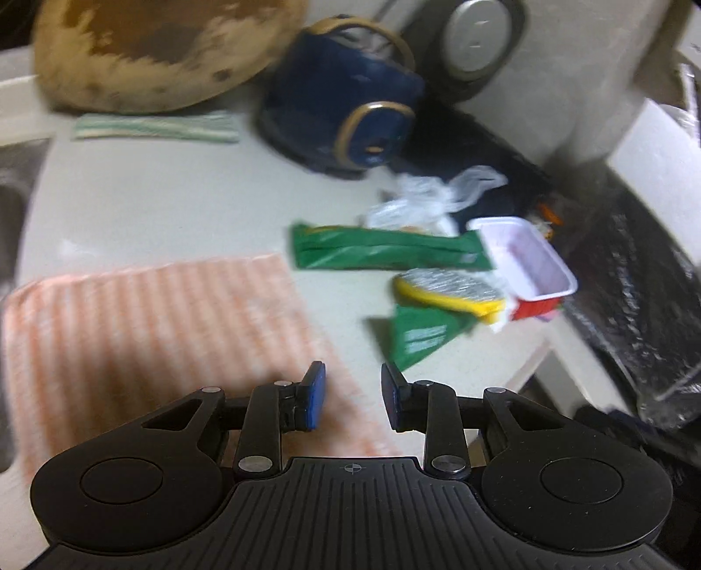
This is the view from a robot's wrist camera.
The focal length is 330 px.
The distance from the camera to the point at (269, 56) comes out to 374 millimeters.
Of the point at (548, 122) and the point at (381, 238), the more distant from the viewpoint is the point at (548, 122).
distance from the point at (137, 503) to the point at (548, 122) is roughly 876 millimeters
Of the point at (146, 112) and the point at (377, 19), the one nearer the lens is the point at (146, 112).
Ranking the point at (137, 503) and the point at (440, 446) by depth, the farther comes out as the point at (440, 446).
